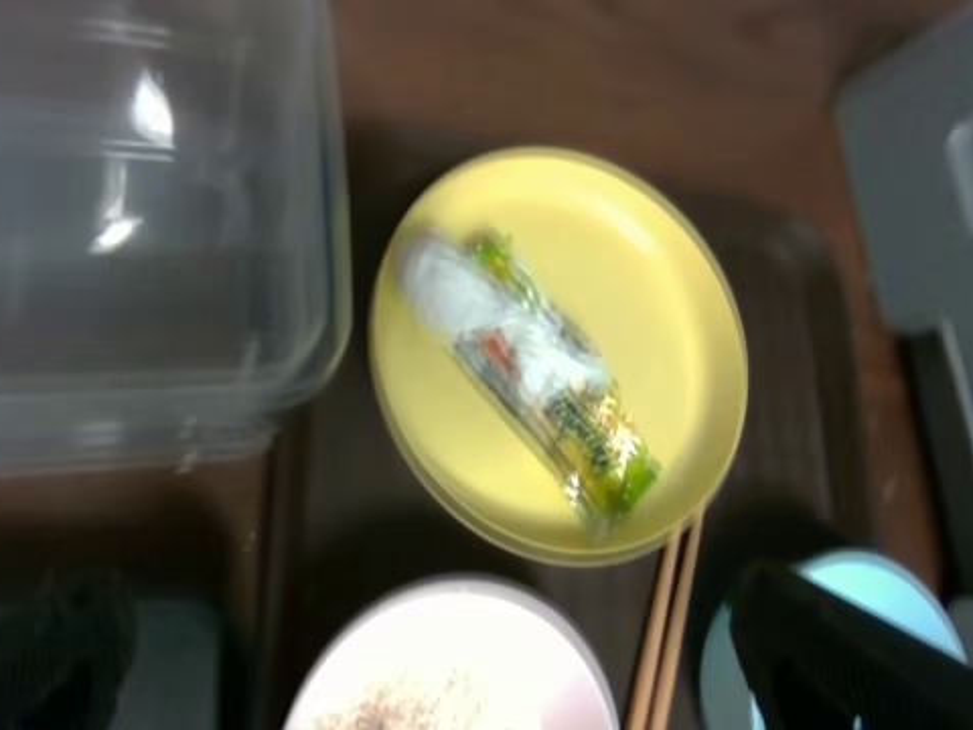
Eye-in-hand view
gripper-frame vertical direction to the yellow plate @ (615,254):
down
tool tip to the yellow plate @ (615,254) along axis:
248 mm
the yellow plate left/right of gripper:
right
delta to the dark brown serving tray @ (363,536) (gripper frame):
left 26 mm, then down 106 mm, then forward 137 mm
